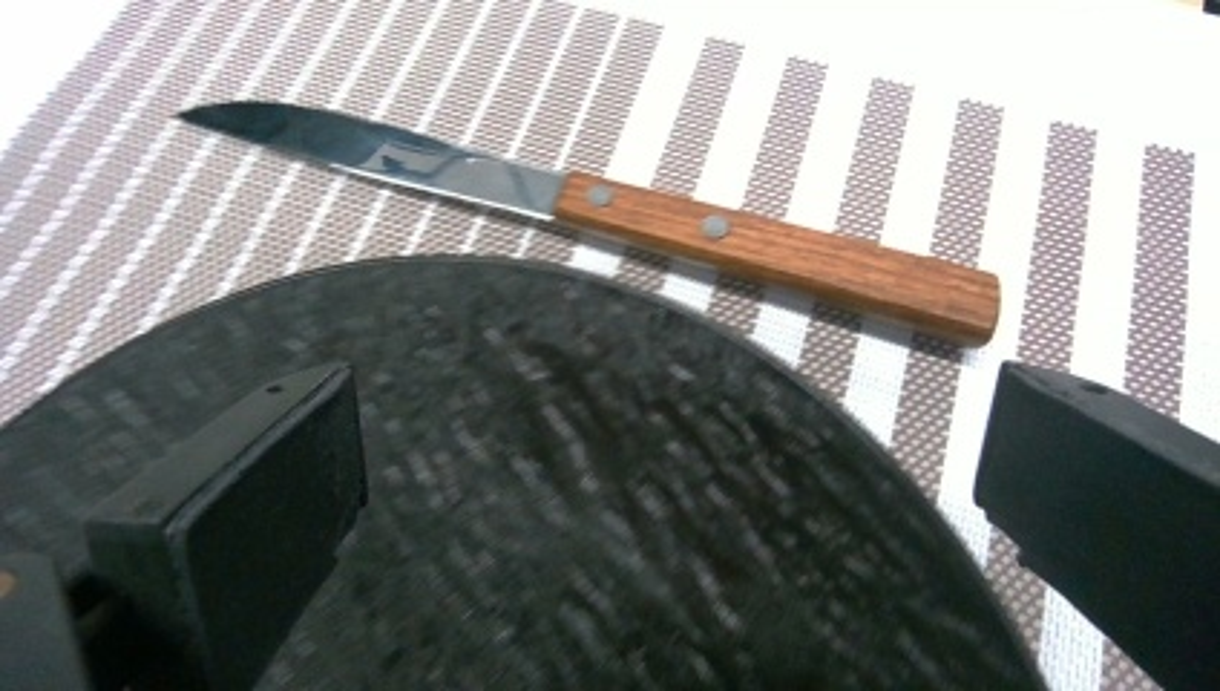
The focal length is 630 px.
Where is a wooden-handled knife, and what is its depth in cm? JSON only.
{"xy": [620, 217], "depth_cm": 14.0}
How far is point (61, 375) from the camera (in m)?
0.14
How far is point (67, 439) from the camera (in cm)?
11.3
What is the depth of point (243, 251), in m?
0.15
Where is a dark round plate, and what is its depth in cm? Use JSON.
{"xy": [576, 519], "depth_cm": 11.4}
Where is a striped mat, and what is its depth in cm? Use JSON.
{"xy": [922, 131], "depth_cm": 15.7}
